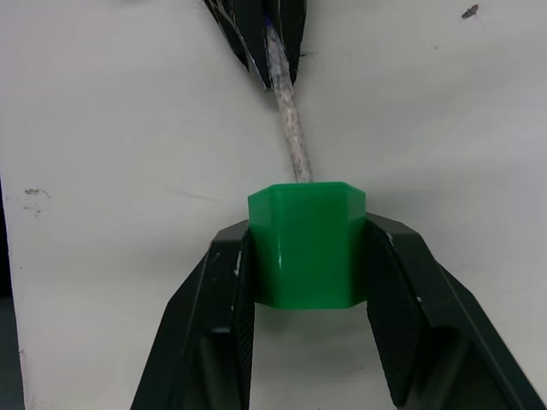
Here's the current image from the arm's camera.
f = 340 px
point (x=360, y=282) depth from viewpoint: 82 millimetres
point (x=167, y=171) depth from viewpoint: 105 millimetres
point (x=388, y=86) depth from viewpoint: 109 millimetres
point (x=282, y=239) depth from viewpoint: 78 millimetres
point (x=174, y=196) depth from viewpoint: 104 millimetres
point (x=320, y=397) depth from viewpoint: 69 millimetres
